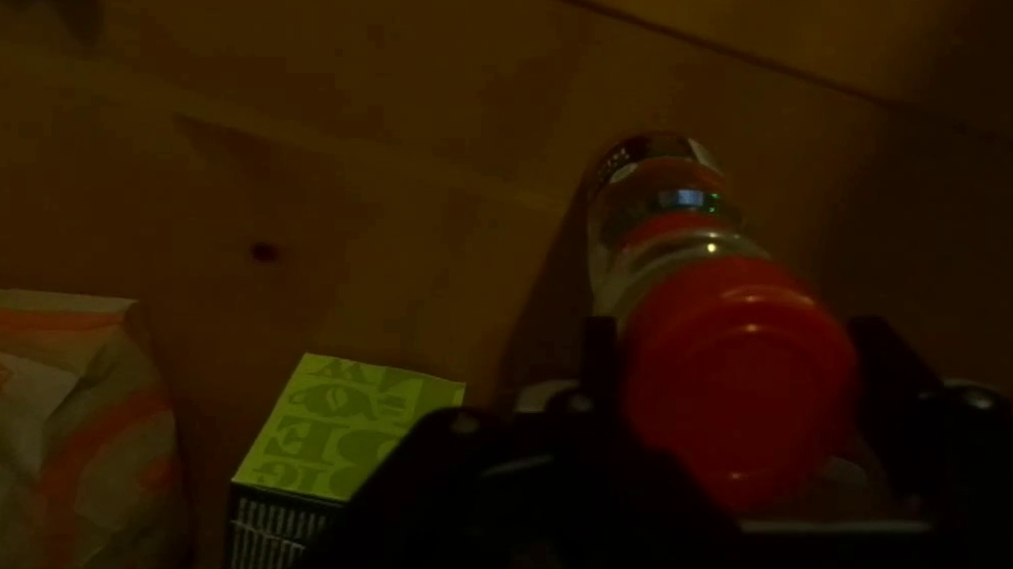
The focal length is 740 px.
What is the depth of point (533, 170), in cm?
28.4
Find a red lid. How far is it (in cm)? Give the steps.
Position in the image: (741, 357)
Opposite edges: (651, 291), (821, 462)
Size in the image = √((821 - 651)² + (462 - 291)²) = 241 px
Physical size ≈ 5.1 cm
Depth = focal length × physical size / size in the image = 740 × 5.1 / 241 = 15.7 cm
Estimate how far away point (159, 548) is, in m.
0.275
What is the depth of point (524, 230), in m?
0.294
